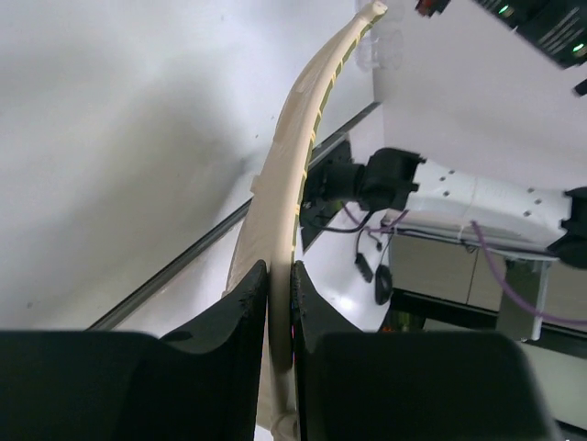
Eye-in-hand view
closer one? the point at (x=194, y=168) / the point at (x=491, y=195)
The point at (x=194, y=168)
closer one? the point at (x=214, y=161) / the point at (x=442, y=382)
The point at (x=442, y=382)
closer one? the point at (x=168, y=325) / the point at (x=411, y=37)
The point at (x=168, y=325)
Give an estimate of the distance between the point at (x=491, y=195) and the point at (x=214, y=161). Use cm.
Around 35.8 cm
Determine the distance from the point at (x=411, y=37) to the point at (x=194, y=168). Use cm.
Around 54.8 cm
Report the point-to-point distance between the point at (x=489, y=209) and the point at (x=168, y=325). Use cm.
Around 41.5 cm
What distance separates the point at (x=489, y=209) from the camera in cm?
Around 47.0 cm
